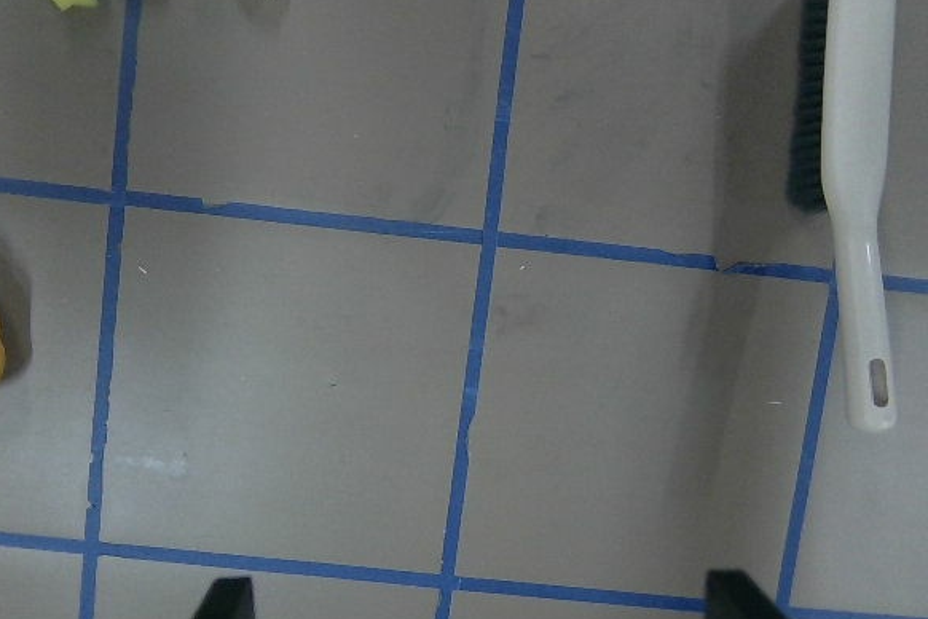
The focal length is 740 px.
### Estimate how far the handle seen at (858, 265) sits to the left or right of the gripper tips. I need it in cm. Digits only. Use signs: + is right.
24.8

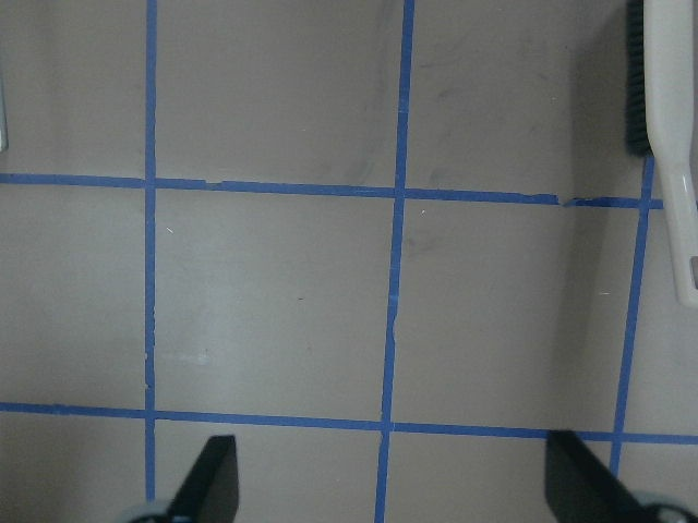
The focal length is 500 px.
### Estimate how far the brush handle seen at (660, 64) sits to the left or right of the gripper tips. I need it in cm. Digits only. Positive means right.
24.6

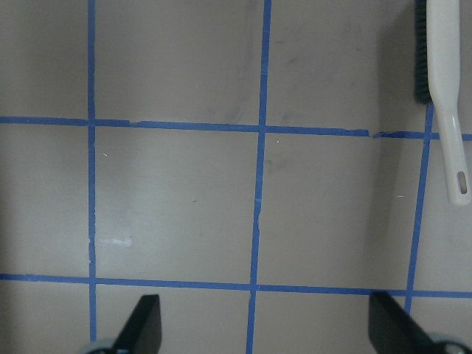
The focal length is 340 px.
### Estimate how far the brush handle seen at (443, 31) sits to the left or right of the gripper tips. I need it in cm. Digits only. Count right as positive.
24.2

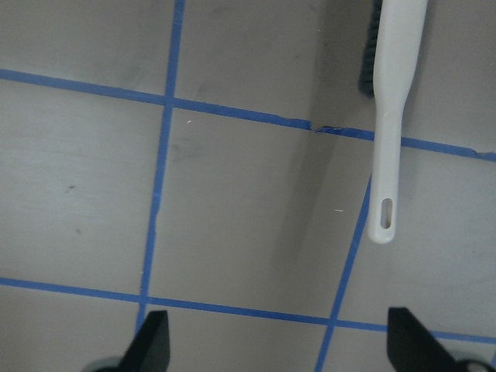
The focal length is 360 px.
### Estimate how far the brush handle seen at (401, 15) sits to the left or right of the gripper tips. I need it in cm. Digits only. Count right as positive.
12.0

